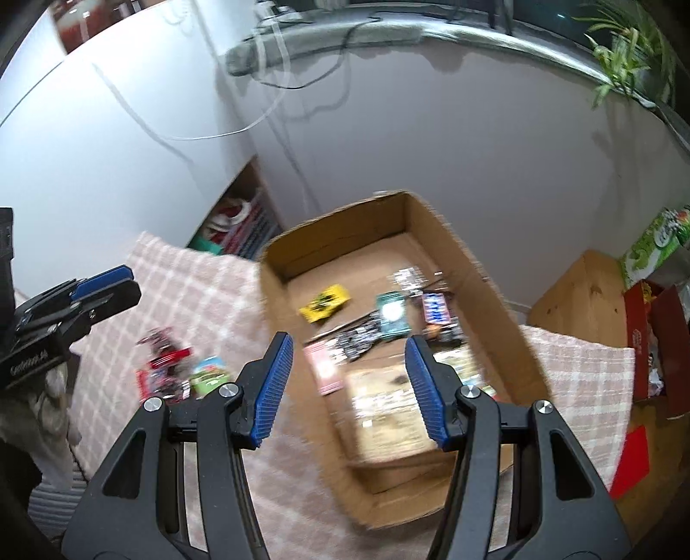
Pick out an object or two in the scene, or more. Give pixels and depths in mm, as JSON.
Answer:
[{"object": "pink checked cloth", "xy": [207, 284], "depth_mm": 308}, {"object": "yellow packet", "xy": [326, 303], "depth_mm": 254}, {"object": "teal packet", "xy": [392, 317], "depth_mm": 245}, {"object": "open cardboard box", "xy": [436, 241], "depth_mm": 248}]

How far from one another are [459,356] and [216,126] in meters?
0.659

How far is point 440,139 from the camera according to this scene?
46.4 centimetres

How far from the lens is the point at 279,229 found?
37.31 inches

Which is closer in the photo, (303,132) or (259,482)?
(259,482)

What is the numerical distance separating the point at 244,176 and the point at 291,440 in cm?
73.9

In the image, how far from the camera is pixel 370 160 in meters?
0.578

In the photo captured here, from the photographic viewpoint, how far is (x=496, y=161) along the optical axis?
44.8 cm

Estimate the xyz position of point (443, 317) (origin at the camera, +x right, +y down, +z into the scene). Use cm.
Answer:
(7.9, 3.7, 20.4)

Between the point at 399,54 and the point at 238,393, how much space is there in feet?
1.663

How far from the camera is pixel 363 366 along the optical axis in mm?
231

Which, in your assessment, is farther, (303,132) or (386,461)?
(303,132)

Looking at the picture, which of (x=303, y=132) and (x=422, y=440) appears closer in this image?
(x=422, y=440)

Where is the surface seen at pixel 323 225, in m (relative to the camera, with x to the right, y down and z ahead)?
(-0.022, -0.046, 0.255)

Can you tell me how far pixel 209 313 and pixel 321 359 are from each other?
154mm

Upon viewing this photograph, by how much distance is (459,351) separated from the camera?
0.634 ft

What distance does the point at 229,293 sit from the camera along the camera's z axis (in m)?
0.297

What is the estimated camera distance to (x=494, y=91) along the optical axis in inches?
12.85
